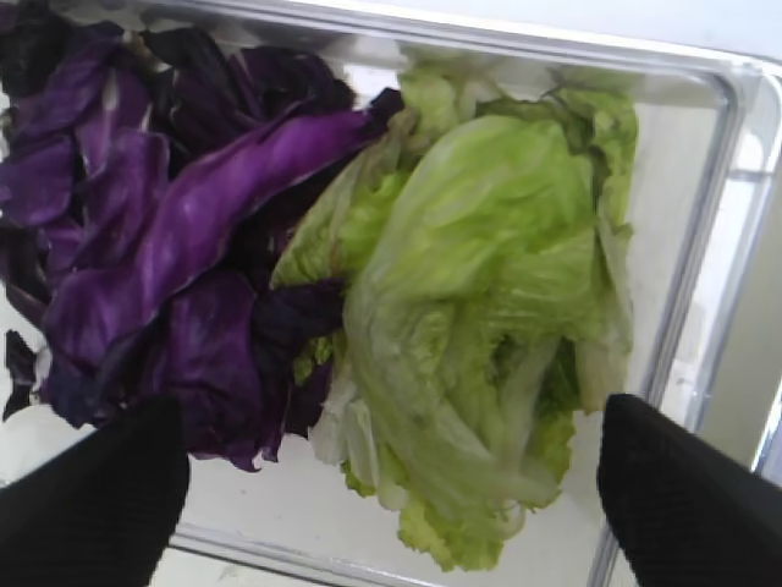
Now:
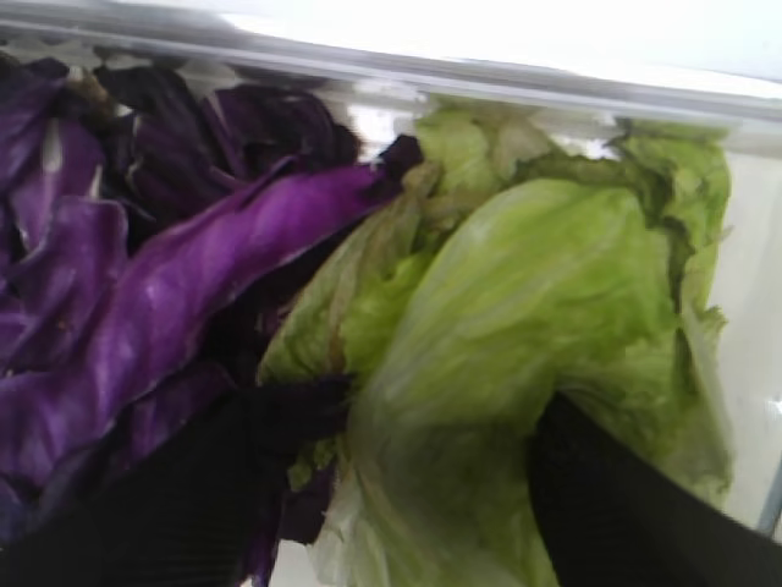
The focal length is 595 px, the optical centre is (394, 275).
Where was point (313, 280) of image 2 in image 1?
[316, 203]
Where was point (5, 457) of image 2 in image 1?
[68, 340]
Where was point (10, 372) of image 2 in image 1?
[75, 268]
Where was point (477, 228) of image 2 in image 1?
[442, 149]
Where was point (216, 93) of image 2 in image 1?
[241, 50]
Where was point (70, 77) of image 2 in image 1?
[123, 37]
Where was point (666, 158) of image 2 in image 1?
[588, 103]
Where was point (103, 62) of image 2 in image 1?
[147, 27]
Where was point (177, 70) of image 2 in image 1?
[210, 33]
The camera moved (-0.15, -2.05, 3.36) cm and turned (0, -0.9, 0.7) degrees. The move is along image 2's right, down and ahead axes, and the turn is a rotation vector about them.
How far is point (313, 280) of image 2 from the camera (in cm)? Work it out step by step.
Same point in image 1: (316, 203)
Lens distortion: small
With the camera's turn undone = (316, 203) rotated by (0, 0.9, -0.7) degrees = (325, 204)
Shift in y = 204 - 280 = -76 px
Pixels from centre = 204 - 275 = -71 px
Depth = (focal length * move down - pixels from centre * move ahead) / shift = (595 * (-2.05) - (-71) * 3.36) / (-76) = (-1219.75 - (-238.56)) / (-76) = -981.19 / (-76) = 12.9 cm
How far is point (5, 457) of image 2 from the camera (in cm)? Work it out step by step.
Same point in image 1: (68, 340)
Lens distortion: small
With the camera's turn undone = (68, 340) rotated by (0, 0.9, -0.7) degrees = (81, 343)
Shift in y = 343 - 457 = -114 px
Pixels from centre = 343 - 275 = 68 px
Depth = (focal length * move down - pixels from centre * move ahead) / shift = (595 * (-2.05) - 68 * 3.36) / (-114) = (-1219.75 - 228.48) / (-114) = -1448.23 / (-114) = 12.7 cm
